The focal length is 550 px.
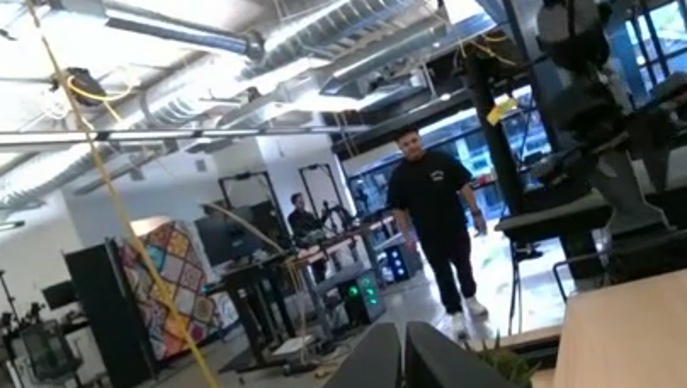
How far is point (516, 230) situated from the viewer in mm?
1341

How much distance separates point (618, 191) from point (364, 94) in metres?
5.315

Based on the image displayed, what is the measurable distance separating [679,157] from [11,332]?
582.4 cm

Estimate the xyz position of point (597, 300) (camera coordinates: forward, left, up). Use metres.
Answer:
(0.455, -0.214, -0.090)

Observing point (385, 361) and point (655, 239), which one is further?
point (655, 239)

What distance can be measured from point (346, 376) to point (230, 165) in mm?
5817

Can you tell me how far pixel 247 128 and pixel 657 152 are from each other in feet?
17.712

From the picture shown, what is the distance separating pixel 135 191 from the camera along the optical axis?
563.6cm

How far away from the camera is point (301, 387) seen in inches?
154.25

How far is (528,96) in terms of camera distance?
1284 mm

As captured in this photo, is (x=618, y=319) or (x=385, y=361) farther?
(x=618, y=319)

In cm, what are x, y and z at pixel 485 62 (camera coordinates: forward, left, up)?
(138.8, -35.0, 32.1)

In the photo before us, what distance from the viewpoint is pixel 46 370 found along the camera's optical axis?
524.8 cm

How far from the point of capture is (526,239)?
1320mm

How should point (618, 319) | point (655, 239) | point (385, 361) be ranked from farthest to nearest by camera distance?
1. point (655, 239)
2. point (618, 319)
3. point (385, 361)

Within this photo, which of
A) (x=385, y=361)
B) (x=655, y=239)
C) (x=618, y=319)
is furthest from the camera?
(x=655, y=239)

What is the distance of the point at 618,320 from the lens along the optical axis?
0.396 metres

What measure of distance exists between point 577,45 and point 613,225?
0.797ft

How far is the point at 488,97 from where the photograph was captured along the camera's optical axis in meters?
1.372

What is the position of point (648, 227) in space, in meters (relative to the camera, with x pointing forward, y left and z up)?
(0.662, -0.370, -0.041)

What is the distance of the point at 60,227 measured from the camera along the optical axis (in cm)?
551.4

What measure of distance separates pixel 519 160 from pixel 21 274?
5.487m
